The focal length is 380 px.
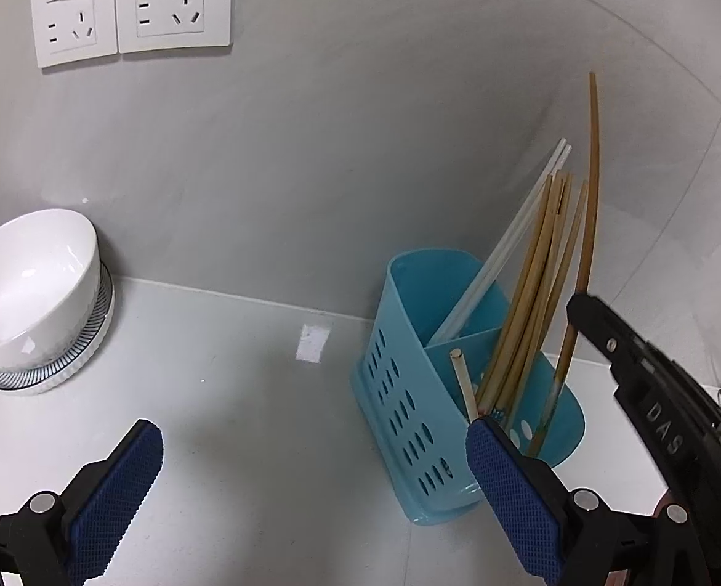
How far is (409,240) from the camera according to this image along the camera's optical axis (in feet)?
0.99

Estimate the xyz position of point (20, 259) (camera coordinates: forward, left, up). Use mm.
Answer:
(263, 334, 42)

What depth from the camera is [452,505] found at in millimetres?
220

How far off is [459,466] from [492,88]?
0.23 meters

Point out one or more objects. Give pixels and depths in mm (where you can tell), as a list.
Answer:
- white bowl (20, 285): 269 mm
- light blue perforated utensil holder (409, 409): 232 mm
- short wooden stick (463, 384)

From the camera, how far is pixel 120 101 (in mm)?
208

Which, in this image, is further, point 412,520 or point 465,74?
point 412,520

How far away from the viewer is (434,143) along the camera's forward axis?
0.784 ft

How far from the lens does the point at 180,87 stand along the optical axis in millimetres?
207

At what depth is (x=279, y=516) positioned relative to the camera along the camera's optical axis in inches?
9.24

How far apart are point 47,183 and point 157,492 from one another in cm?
29.1

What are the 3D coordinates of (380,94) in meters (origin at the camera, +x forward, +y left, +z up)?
(0.216, -0.016, 0.125)

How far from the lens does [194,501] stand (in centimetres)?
22.6

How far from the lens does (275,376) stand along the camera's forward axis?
0.31 metres

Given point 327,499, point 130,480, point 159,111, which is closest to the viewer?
point 130,480

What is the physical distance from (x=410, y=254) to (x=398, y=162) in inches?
2.54

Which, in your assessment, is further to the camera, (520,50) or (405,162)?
(405,162)

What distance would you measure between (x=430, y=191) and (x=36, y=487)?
0.39 meters
